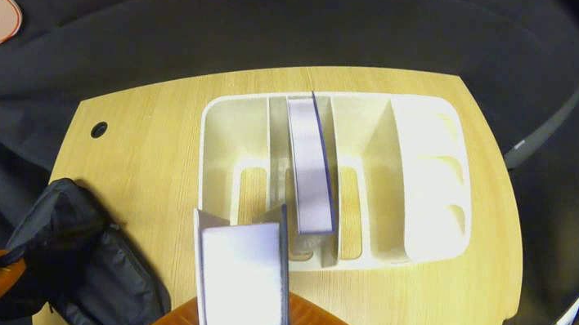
> Seen from the camera, which is farther off, pixel (433, 44) or pixel (262, 272)?
pixel (433, 44)
> Is pixel (96, 70) or pixel (410, 215) the nearer one?
pixel (410, 215)
> Which lies at the greater depth: pixel (130, 237) or pixel (412, 163)?
pixel (130, 237)
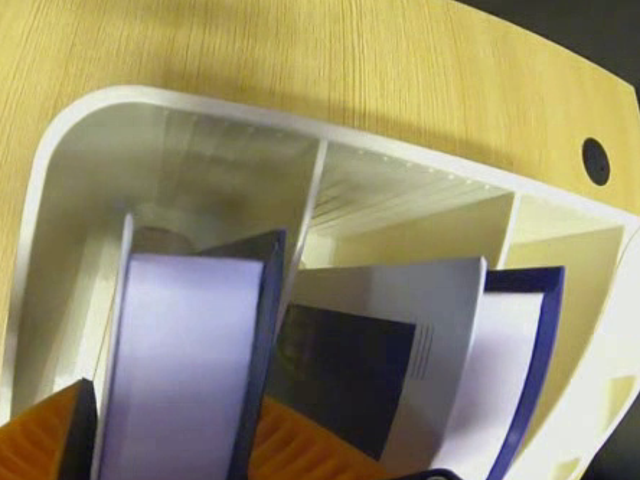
> Seen from the camera, which is farther off, pixel (136, 310) or pixel (157, 33)?
pixel (157, 33)
> Is pixel (274, 121) or pixel (346, 87) the nearer one?
pixel (274, 121)
> Which lies at the greater depth: pixel (505, 107) or pixel (33, 433)?
pixel (505, 107)
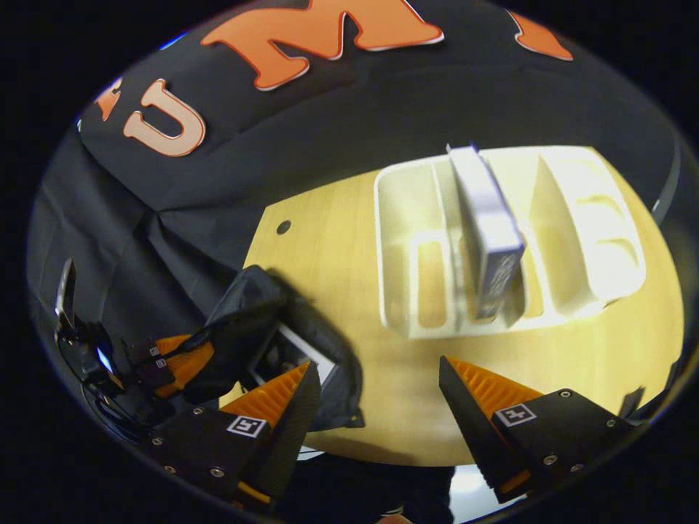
> Seen from the camera, which is farther off, pixel (456, 330) or pixel (314, 233)?
pixel (314, 233)
> Is pixel (409, 137) or pixel (183, 193) the nearer one?
pixel (409, 137)
> Which lies at the greater depth: pixel (469, 401) or pixel (395, 295)?
pixel (395, 295)
